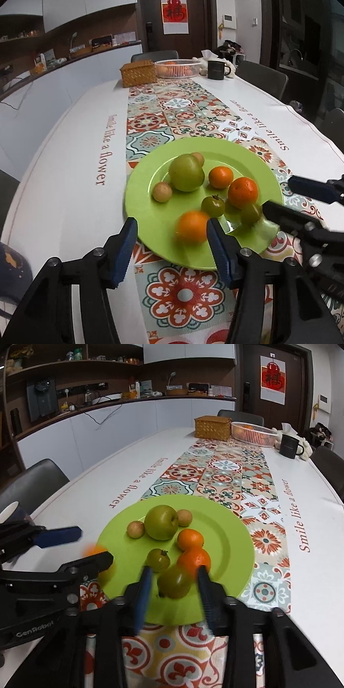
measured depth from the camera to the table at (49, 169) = 29.5 centimetres.
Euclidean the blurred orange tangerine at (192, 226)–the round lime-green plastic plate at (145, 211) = 6.8 centimetres.
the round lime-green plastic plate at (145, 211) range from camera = 19.3 centimetres.
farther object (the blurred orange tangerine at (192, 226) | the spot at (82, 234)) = The spot at (82, 234).
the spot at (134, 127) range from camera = 37.2 centimetres.
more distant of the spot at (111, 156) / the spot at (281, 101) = The spot at (281, 101).
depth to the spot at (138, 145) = 32.1 centimetres.
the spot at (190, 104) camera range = 45.4 centimetres.
